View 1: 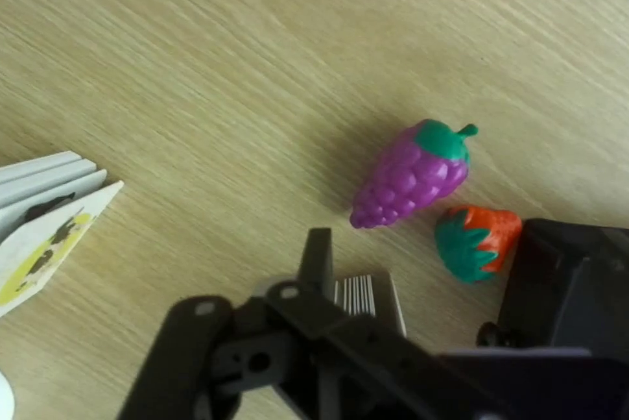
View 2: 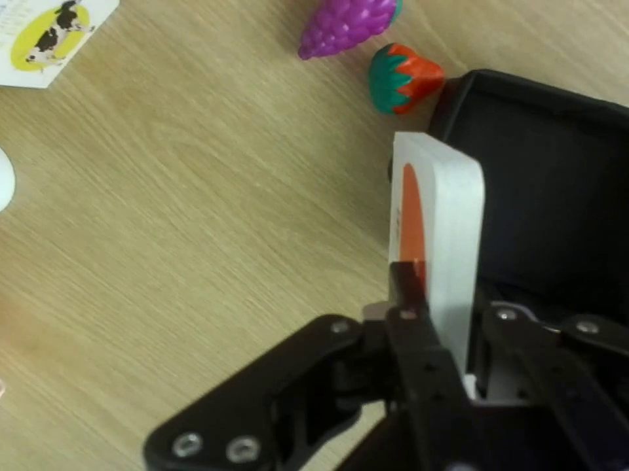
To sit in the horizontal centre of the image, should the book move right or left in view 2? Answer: right
